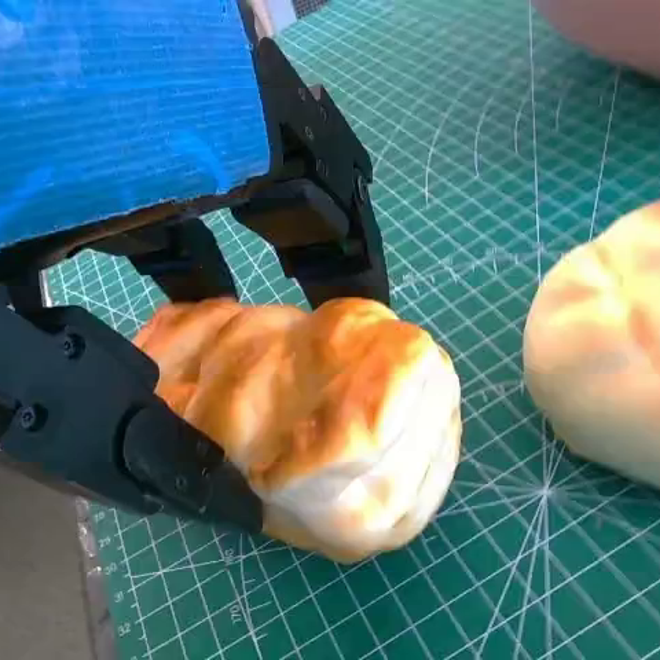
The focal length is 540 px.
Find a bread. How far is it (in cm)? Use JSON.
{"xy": [332, 402], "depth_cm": 11.9}
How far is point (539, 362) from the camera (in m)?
0.14
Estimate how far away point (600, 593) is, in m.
0.12
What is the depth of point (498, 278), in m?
0.19
